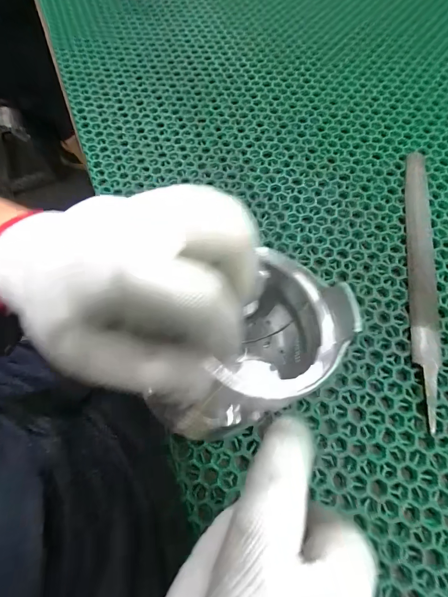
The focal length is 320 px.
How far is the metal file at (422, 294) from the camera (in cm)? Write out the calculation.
Edges: (414, 152), (430, 434)
True size ≈ 22.1 cm
Size in pixels = √((430 - 414)² + (434 - 152)²) = 282 px
Depth = focal length · true size / size in pixels = 320 · 22.1 / 282 = 25.1 cm
